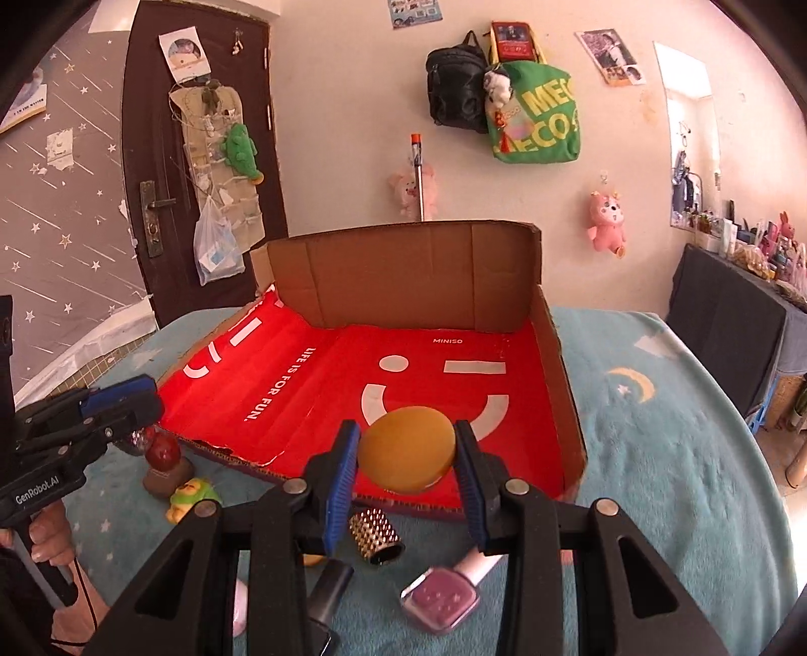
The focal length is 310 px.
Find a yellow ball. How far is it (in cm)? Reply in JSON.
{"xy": [407, 449], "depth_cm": 10.5}
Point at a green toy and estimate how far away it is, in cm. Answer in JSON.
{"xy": [239, 149], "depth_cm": 84.5}
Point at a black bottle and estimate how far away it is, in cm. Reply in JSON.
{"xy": [332, 584], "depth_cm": 13.2}
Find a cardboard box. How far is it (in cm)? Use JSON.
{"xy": [435, 274], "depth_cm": 35.4}
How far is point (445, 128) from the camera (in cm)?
95.1
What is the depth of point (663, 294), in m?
0.983
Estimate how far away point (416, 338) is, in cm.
38.1
